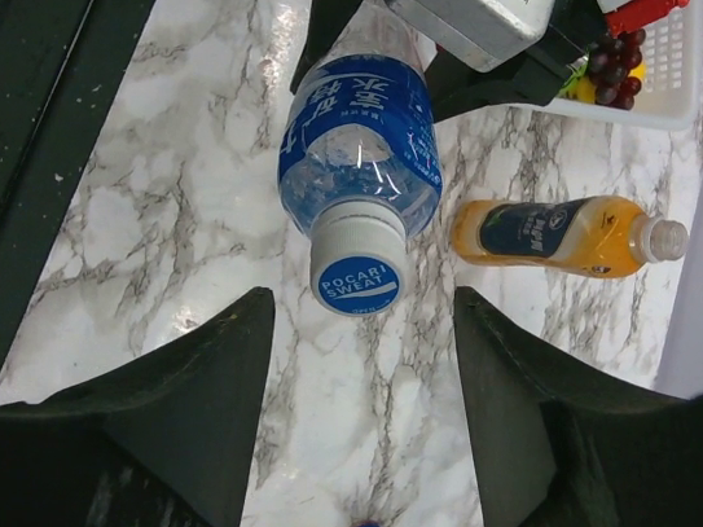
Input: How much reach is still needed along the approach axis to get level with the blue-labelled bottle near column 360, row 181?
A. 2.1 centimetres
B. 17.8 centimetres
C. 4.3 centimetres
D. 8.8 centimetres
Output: C
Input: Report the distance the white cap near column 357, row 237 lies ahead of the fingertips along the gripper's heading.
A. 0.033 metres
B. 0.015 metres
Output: B
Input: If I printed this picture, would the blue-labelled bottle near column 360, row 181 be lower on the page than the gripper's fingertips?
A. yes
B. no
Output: B
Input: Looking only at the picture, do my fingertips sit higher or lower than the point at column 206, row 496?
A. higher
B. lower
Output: A
